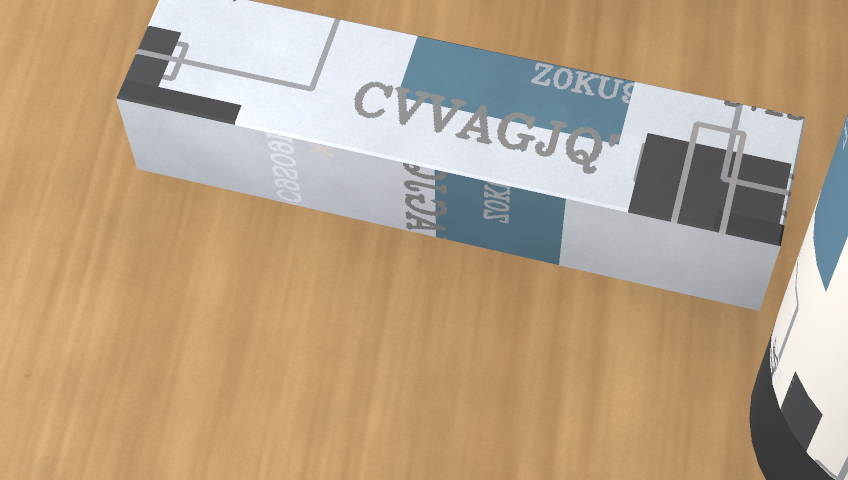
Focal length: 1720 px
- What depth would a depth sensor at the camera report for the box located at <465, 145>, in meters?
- 0.516 meters
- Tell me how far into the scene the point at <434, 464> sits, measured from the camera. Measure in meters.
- 0.510 meters
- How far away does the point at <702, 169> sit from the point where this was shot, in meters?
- 0.510 meters
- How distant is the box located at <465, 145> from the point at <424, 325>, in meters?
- 0.059 meters
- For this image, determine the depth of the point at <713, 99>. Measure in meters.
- 0.523 meters
